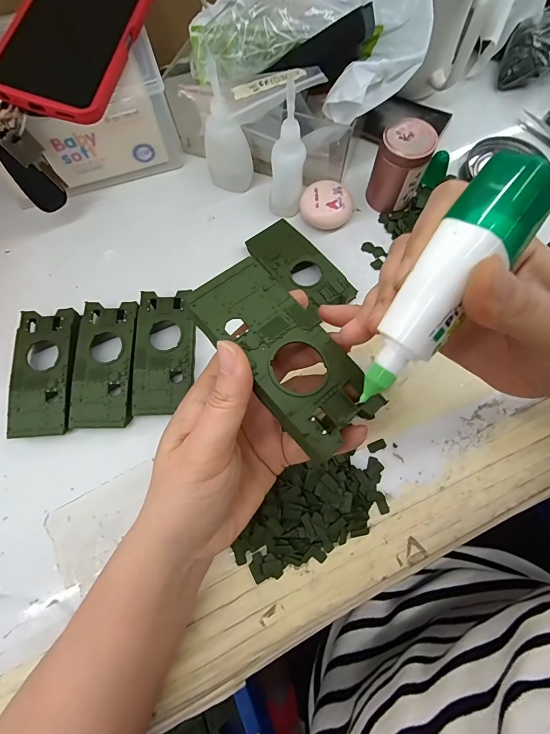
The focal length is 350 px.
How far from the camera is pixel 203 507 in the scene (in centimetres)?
16.2

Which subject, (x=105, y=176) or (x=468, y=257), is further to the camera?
(x=105, y=176)

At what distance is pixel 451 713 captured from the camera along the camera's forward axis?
0.633 feet

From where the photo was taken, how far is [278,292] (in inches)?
7.24

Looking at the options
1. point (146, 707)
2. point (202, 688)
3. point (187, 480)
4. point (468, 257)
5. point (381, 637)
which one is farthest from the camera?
point (381, 637)

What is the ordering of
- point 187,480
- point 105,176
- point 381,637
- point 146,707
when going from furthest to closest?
point 105,176 → point 381,637 → point 146,707 → point 187,480

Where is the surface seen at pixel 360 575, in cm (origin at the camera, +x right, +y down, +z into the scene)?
(6.0, 14.7, 24.9)

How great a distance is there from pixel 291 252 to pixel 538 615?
0.31 m

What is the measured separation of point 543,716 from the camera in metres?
0.17

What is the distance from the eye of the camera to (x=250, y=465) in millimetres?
201

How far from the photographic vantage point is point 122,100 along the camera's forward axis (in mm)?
293

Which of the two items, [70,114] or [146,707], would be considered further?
[70,114]

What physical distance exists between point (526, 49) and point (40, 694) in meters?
0.66

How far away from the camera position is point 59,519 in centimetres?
26.6

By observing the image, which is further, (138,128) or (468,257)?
(138,128)

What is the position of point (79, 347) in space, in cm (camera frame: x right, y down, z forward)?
(-16.0, -1.6, 28.8)

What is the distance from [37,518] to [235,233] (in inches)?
11.36

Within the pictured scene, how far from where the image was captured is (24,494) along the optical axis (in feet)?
0.89

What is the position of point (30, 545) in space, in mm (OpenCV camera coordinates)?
(-181, 132, 260)

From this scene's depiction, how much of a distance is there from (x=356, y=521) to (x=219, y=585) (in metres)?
0.11

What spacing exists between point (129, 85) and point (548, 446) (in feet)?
1.46

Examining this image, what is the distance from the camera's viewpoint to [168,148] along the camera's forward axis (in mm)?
358

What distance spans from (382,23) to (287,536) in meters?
0.41
